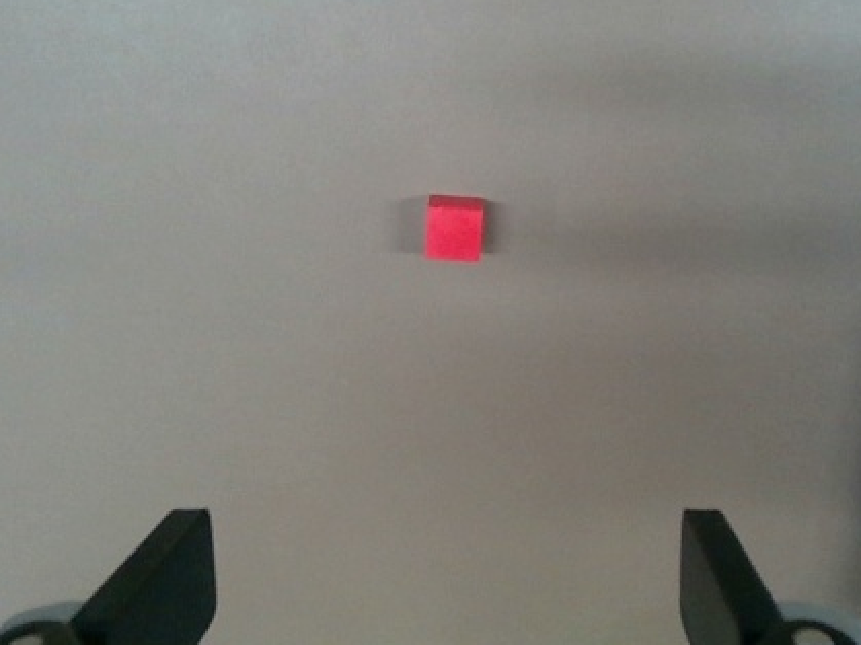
Would a 50 centimetres advance of the TCP along its approach vector fall short of the red cube?
no
